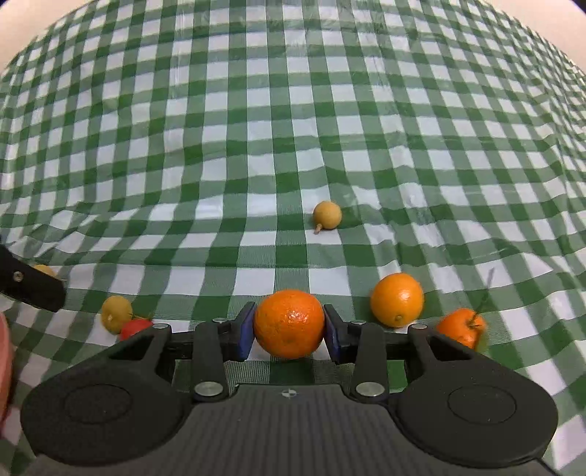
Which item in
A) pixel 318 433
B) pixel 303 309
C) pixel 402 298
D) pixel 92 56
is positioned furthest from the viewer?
pixel 92 56

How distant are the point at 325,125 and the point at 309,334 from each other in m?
0.304

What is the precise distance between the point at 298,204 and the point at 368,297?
0.460 feet

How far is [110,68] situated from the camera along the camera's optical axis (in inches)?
12.37

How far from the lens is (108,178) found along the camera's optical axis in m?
0.337

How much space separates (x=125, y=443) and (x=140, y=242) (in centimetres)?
27.1

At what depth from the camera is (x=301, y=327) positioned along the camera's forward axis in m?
0.115

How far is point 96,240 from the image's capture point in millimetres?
270

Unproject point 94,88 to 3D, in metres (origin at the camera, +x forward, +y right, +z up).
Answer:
(0.317, -0.334, 0.265)

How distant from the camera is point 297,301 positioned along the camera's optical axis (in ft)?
0.401

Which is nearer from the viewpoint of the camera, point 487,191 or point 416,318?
point 416,318

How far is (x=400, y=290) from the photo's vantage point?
0.559ft

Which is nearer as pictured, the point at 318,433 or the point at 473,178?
the point at 318,433

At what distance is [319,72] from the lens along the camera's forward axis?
1.153 ft

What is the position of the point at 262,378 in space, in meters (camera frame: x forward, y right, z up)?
(0.152, -0.017, -0.081)

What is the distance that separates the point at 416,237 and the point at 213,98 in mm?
328

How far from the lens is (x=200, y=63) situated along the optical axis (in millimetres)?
341

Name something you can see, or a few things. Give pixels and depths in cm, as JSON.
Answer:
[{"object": "thin stem", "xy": [485, 299], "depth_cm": 18.6}, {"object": "wrinkled green-and-white checked cloth", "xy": [293, 110], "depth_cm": 34.7}, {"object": "short stalk", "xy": [318, 228], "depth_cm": 26.8}]
